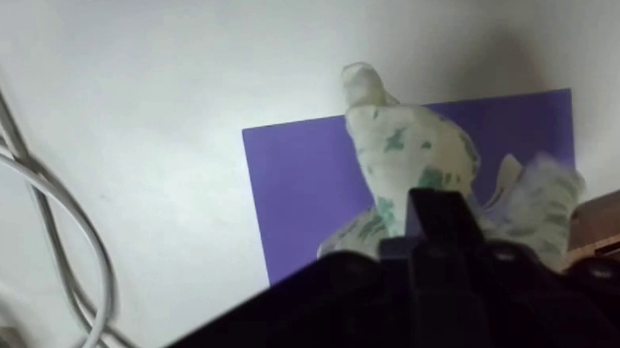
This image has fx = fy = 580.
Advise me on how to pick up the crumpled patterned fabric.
Pinch a raised fold of the fabric and lift it slowly so that it doesn't drag anything along with it.
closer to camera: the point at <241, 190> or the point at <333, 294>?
Going with the point at <333, 294>.
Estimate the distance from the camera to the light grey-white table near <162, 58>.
Roughly 46.2 cm from the viewpoint.
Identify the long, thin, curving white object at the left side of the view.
It looks like a white cable or cord.
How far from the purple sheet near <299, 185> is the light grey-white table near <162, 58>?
Around 14.7 cm.
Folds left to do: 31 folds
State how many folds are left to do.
31 folds
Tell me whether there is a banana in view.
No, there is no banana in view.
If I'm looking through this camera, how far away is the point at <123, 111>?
Close to 47.6 cm.
